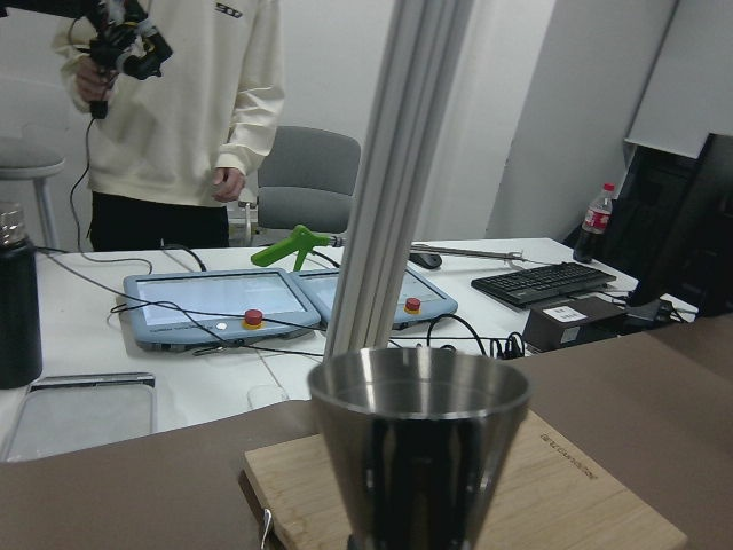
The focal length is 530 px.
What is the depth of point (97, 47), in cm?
95.1
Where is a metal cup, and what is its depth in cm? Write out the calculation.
Location: (418, 424)
Edge pixels: (329, 449), (507, 449)
Apparent span = 507 - 329 = 178 px
Actual span ~ 6.8 cm
Distance from the camera = focal length * actual span / apparent span = 530 * 6.8 / 178 = 20.2 cm
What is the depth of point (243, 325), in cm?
84.9
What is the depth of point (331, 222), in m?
2.271
